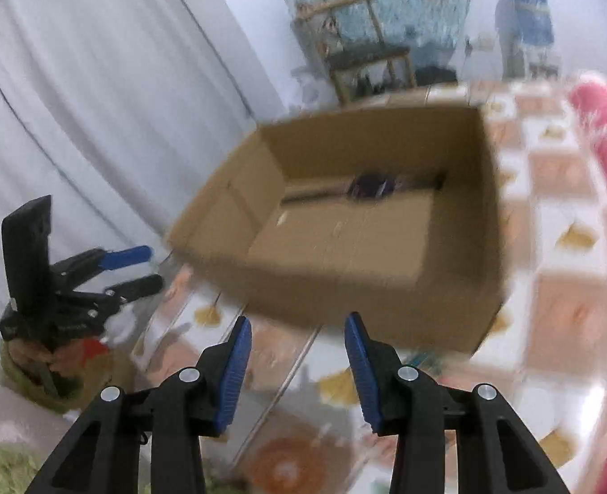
I want the one farther from the camera, the surface at (191, 299) or the surface at (202, 59).
A) the surface at (191, 299)
B) the surface at (202, 59)
Answer: B
From where this photo was taken, how far away is the surface at (352, 87)?
A) 38.8 inches
B) 61.3 inches
Answer: B
Tell me how far into the scene the surface at (482, 122) sits, measured from the camera.
A) 3.7 inches
B) 7.9 inches
Answer: B
At what distance from the camera does the surface at (147, 411) appear?
A) 2.4 inches
B) 9.5 inches
C) 4.8 inches
D) 1.2 inches
Answer: A
Need depth of the surface at (213, 477) from the camera.
A) 5.2 inches
B) 7.3 inches
Answer: B
Please tell me the depth of the surface at (430, 111) as seen from the camera.
A) 9.4 inches
B) 19.6 inches
C) 4.5 inches
Answer: A
Distance of the surface at (352, 87) relative to the surface at (191, 299)?
A) 38.7 inches
B) 22.4 inches
C) 67.0 inches
Answer: C
